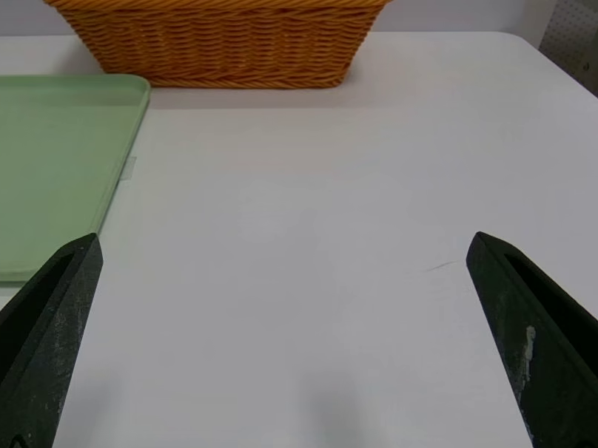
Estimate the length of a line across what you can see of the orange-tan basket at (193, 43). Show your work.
Physical span ≈ 23.6 cm
Edges: (86, 44), (360, 44)
Span in the image = 360 - 86 = 274 px
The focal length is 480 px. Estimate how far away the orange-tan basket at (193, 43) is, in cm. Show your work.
Depth = focal length * physical span / span in the image = 480 * 23.6 / 274 = 41.3 cm
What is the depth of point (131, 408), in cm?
20.5
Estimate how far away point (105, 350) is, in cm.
22.8
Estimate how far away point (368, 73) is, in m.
0.46
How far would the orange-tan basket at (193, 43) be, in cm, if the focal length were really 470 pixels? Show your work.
Depth = focal length * physical span / span in the image = 470 * 23.6 / 274 = 40.5 cm
